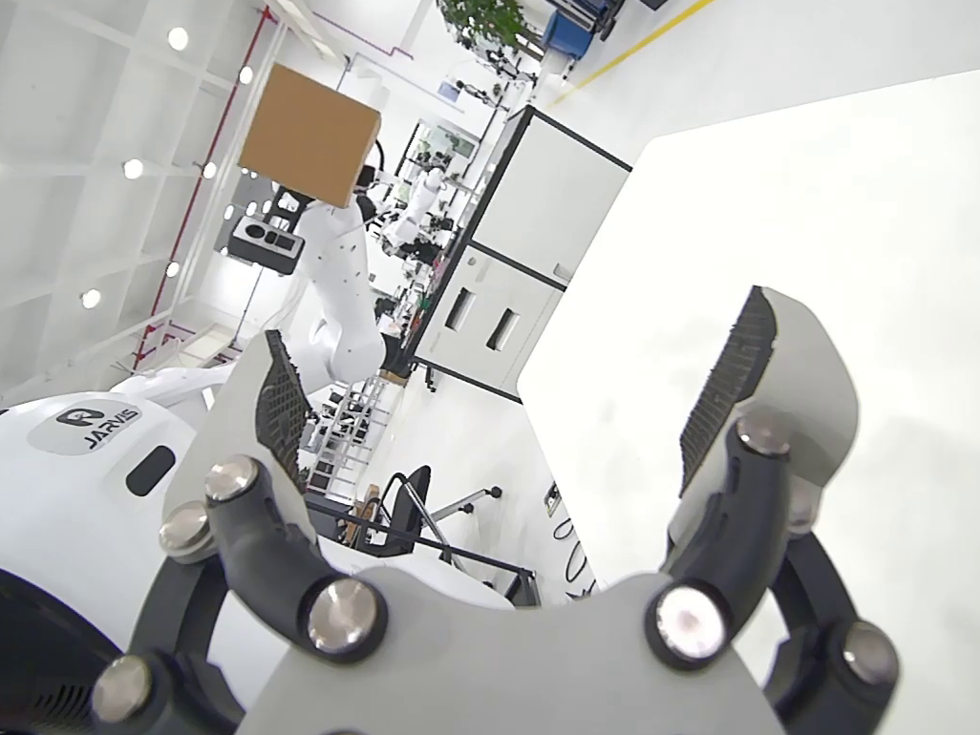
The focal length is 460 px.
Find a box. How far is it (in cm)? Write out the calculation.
Pixel: (309, 139)
Opposite edges: (288, 187), (330, 88)
Size in the image = sqrt((330 - 288)^2 + (187 - 88)^2) = 108 px
True size ≈ 8.2 cm
Depth = focal length * true size / size in the image = 460 * 8.2 / 108 = 34.9 cm
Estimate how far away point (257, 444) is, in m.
0.09
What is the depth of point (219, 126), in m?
5.54
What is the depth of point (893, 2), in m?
1.41
